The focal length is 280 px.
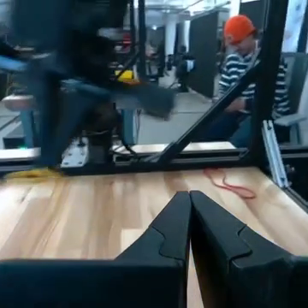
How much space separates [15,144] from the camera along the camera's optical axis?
2032 millimetres

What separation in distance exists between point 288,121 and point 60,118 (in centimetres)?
192.7

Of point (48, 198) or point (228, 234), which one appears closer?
point (228, 234)

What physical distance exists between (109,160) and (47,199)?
16.1 centimetres

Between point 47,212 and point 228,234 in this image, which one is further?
point 47,212

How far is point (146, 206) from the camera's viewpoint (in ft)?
1.602

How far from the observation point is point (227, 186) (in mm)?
553

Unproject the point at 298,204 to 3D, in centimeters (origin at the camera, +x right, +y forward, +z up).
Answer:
(26.1, 48.7, -9.2)

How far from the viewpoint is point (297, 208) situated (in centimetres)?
47.5

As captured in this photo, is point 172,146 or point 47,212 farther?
point 172,146

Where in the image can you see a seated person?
(230, 73)

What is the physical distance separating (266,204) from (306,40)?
245.4 cm

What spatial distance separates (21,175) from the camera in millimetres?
599

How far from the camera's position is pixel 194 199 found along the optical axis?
0.312ft

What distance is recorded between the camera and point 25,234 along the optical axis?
0.418 m

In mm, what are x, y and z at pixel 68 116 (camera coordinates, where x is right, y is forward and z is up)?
(-69, 226, 31)

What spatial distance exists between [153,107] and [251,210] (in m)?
0.340

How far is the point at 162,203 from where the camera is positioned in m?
0.497
